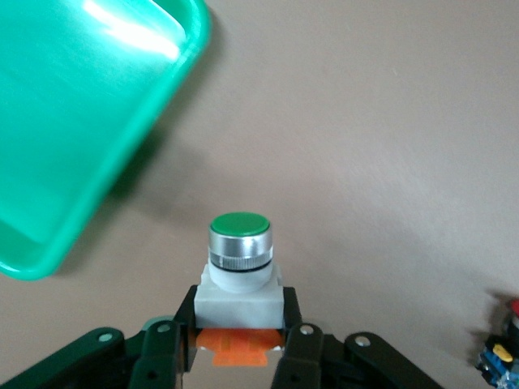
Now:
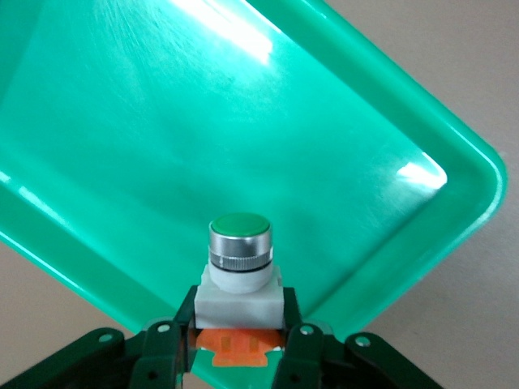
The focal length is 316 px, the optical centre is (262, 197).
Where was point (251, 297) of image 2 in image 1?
moved
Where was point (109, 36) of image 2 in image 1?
out of view
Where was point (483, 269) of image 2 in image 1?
[235, 121]
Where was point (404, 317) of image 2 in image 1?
[177, 179]
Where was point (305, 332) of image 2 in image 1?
on the gripper
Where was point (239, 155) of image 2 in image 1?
out of view
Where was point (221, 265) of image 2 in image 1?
moved
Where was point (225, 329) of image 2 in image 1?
moved
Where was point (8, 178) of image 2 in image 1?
out of view
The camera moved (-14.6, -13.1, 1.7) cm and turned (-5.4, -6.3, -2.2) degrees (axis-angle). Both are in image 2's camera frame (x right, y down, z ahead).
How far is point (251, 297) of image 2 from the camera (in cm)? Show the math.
In image 1: it moved, so can't triangulate
Depth ≈ 12.8 cm
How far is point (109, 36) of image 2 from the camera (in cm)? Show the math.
In image 1: out of view, so can't triangulate
Depth ≈ 19.7 cm
